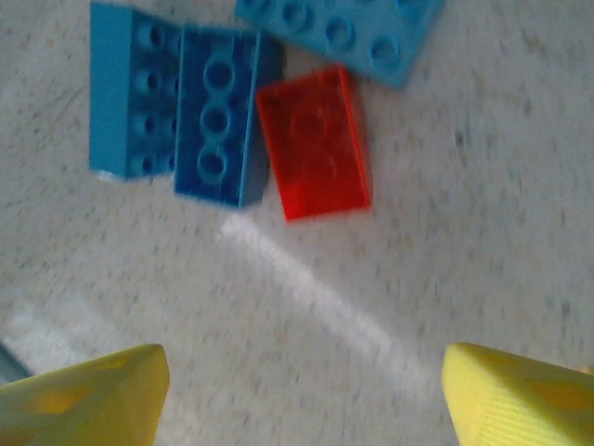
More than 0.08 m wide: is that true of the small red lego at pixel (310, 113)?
no
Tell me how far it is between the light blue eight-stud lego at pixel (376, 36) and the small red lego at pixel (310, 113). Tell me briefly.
Around 0.031 m.
